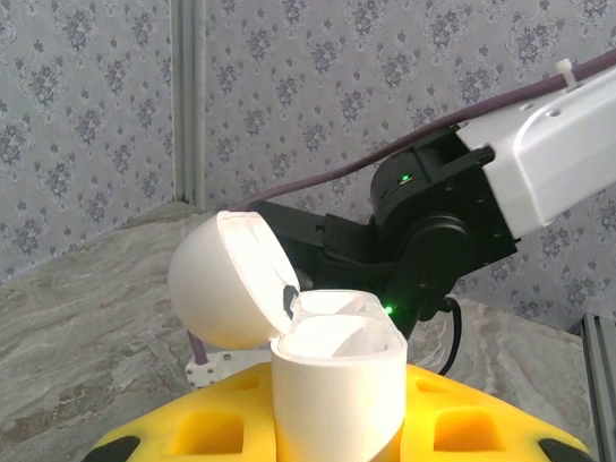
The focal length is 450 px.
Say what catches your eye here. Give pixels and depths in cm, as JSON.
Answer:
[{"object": "case", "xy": [336, 408], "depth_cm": 6.2}]

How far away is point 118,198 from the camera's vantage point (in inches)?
29.14

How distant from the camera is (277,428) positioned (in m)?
0.07

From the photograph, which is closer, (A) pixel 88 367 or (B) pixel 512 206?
(B) pixel 512 206

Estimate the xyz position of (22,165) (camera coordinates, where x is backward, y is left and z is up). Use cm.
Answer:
(-57.4, 36.5, 8.3)

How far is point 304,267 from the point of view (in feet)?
0.74

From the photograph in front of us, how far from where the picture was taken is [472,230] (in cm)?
21.5

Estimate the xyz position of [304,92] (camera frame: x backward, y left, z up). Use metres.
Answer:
(-0.714, 0.006, 0.224)

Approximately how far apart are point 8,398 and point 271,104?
537 millimetres

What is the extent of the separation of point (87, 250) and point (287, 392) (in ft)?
2.19

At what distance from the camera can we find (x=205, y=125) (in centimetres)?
82.0

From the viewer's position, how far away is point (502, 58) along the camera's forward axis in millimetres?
582

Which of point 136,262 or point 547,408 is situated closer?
point 547,408

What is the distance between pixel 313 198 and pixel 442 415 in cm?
71.7

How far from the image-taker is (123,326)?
52.6cm

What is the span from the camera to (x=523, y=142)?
199 millimetres

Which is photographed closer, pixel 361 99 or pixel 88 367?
pixel 88 367

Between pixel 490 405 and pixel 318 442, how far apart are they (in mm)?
29
